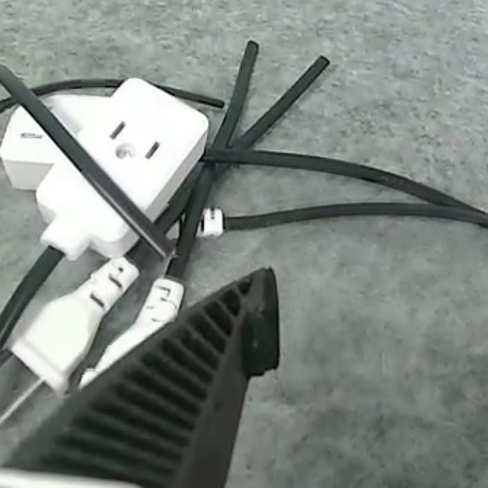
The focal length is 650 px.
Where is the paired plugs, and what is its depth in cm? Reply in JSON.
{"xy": [89, 322], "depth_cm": 18.6}
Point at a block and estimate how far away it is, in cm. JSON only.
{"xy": [118, 152], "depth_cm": 19.5}
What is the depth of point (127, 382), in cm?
9.0
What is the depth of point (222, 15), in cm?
30.9
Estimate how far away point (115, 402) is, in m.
0.09
